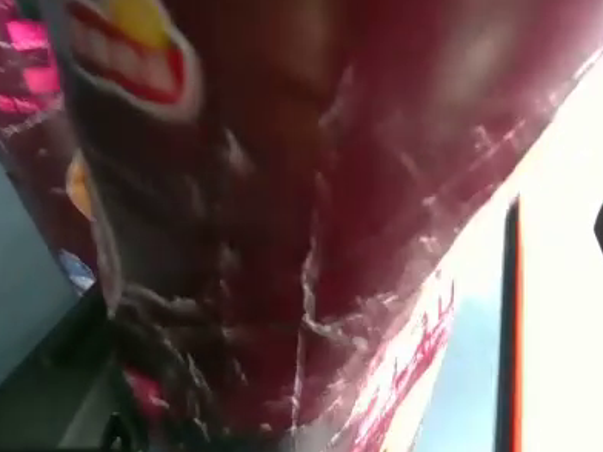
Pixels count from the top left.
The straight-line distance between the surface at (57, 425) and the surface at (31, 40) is 8.9 centimetres.
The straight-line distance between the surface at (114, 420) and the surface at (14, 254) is 21.5 centimetres.
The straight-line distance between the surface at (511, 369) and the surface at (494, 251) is 7.4 centimetres.
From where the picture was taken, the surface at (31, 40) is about 12.2 centimetres away.
